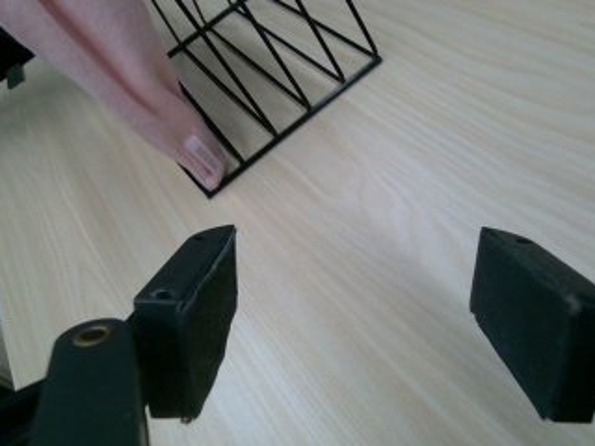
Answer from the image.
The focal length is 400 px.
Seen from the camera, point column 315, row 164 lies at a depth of 10.5 inches.
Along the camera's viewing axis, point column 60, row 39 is 7.8 inches out.
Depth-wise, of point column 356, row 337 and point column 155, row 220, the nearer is point column 356, row 337.
